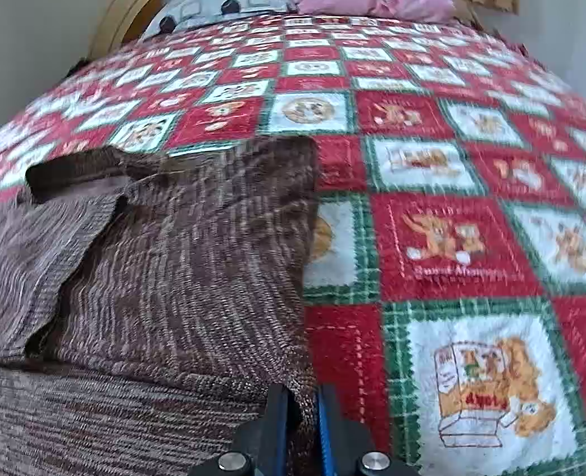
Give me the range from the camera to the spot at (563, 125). 342 mm
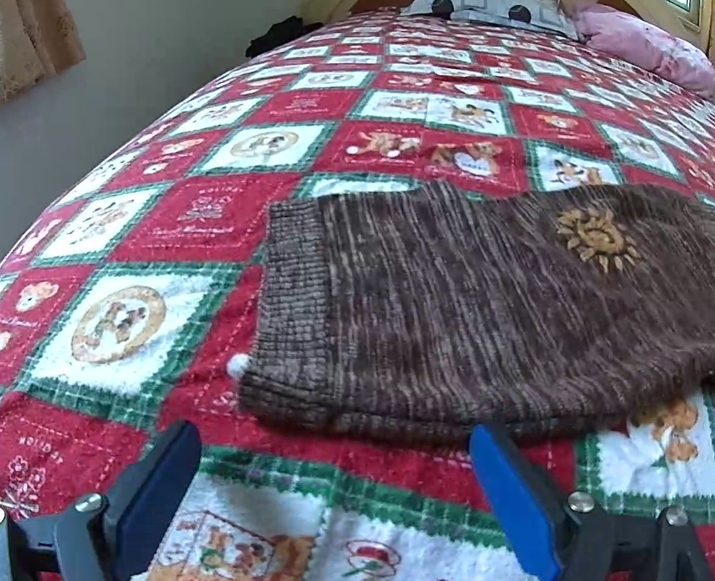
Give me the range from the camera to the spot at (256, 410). 117 mm
